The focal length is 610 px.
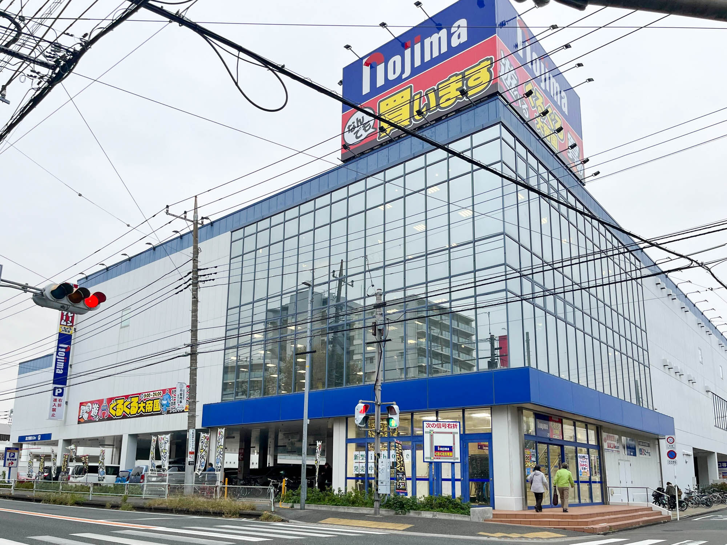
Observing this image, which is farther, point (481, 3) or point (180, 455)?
point (180, 455)

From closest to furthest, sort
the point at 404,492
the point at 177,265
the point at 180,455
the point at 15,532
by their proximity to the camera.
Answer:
the point at 15,532 < the point at 404,492 < the point at 177,265 < the point at 180,455

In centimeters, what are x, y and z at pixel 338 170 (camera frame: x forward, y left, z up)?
(3284, 131, 546)

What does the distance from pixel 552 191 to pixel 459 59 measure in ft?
26.0

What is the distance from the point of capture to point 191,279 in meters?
27.6

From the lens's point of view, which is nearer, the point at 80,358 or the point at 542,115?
the point at 542,115

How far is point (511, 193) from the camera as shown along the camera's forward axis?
84.6 feet

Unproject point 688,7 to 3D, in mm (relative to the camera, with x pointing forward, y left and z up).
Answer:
(3803, -2015, 1646)

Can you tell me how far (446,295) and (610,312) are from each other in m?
13.1

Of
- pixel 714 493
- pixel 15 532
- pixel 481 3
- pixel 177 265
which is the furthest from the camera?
pixel 177 265

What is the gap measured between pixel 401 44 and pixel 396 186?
8373mm

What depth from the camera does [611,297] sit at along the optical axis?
35.1m

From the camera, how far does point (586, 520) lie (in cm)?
1959

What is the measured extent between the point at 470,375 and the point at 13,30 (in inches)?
753

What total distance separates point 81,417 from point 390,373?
30617 millimetres

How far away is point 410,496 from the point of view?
23.3m

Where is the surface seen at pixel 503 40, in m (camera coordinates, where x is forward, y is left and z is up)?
(28.66, -6.53, 10.84)

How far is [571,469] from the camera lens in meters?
26.9

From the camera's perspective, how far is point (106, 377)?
45.4 m

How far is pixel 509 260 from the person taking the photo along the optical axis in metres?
24.9

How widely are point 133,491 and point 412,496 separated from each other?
478 inches

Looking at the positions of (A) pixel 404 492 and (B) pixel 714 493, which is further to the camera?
(B) pixel 714 493

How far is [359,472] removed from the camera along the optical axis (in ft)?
89.0
